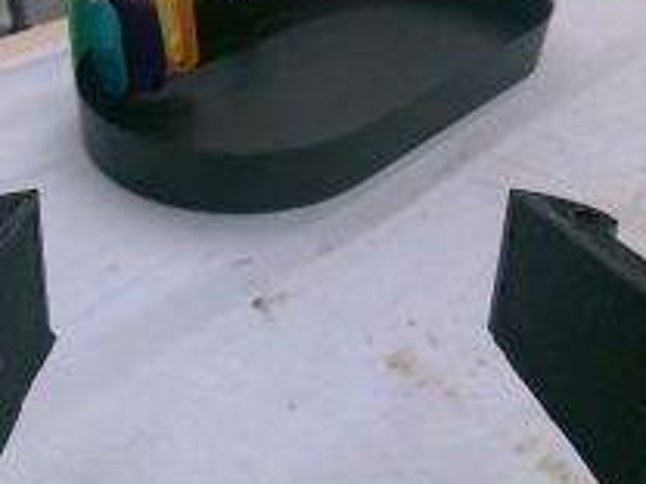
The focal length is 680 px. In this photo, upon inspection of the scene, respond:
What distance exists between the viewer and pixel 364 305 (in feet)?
0.79

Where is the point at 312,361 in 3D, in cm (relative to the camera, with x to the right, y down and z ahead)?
(-0.4, 3.8, 21.9)

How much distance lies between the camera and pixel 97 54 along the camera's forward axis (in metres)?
0.30

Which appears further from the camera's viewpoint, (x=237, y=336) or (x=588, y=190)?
(x=588, y=190)

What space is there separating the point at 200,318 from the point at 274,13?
0.851ft

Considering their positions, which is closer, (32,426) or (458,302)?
(32,426)

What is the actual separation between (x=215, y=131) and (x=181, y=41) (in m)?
0.05

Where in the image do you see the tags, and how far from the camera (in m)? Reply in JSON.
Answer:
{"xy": [135, 32], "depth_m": 0.293}

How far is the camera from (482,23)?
441 millimetres

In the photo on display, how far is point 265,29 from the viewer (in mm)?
414

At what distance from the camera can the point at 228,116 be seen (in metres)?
0.33

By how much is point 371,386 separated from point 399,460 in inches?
1.03

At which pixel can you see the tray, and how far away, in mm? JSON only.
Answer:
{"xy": [330, 156], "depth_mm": 274}

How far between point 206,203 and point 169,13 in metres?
0.10

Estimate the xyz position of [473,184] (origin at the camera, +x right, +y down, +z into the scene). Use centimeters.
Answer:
(6.3, -2.5, 30.4)

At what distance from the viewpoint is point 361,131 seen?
28.0cm

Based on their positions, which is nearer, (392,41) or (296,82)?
(296,82)

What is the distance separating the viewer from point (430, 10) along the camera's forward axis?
458mm

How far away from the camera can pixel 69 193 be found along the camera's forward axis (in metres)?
0.28
